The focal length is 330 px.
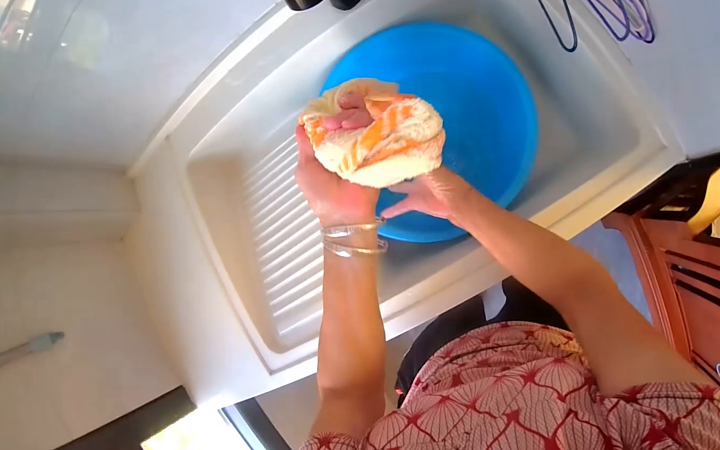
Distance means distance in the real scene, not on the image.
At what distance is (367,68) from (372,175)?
0.398m

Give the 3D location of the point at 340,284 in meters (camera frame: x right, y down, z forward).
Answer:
(-0.019, 0.056, 0.308)

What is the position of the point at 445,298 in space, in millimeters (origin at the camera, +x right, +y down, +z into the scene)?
(108, 94, 400)

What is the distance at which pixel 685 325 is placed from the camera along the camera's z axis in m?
0.557

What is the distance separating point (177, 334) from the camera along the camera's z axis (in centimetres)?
57.5

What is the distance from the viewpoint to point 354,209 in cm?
29.0

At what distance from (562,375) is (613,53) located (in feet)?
1.466

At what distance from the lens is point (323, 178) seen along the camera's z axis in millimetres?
301

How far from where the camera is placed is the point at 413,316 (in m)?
0.417

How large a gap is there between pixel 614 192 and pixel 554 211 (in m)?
0.098

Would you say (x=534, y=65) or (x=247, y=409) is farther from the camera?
(x=247, y=409)

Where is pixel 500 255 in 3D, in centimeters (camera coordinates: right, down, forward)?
(16.5, 3.6, 36.2)

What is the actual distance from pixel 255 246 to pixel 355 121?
40.4 centimetres

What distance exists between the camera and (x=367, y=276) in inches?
12.30

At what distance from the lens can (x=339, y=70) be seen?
1.871ft

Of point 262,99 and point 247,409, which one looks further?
point 247,409

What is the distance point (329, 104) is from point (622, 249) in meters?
1.128

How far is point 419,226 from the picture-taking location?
0.488 meters

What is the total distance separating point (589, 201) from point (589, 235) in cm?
78.3

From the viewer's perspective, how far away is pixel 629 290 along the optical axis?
925mm
